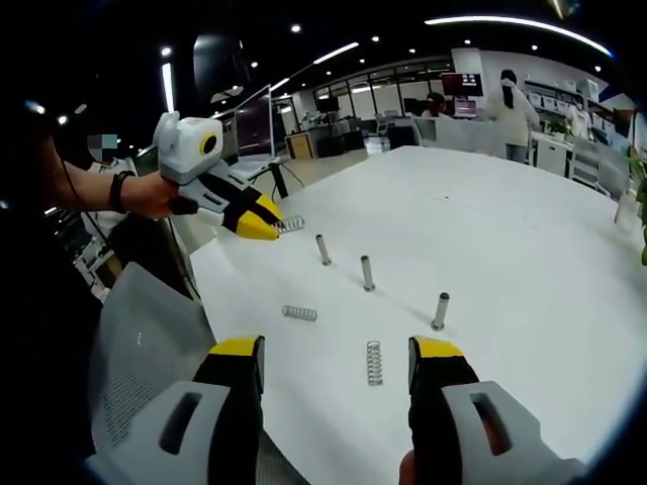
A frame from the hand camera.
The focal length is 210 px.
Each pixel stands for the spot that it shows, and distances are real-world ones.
Measured point to point, the spot at 375,298 and the spot at 485,134 are 127.3 cm apart.
The image puts the spot at 207,290 at a depth of 38.9 cm.
By my estimate, the spot at 485,134 is 89.1 cm from the camera.
The distance separating the spot at 223,245 and the spot at 229,308 is roughly 26.8 cm.
For the spot at 174,336 versus the spot at 223,245, the deeper object is the spot at 223,245.
The Euclidean distance from the spot at 207,290 to the spot at 202,298 measures 2.4 cm.
From the lens, the spot at 375,298 is about 29.0 cm away.
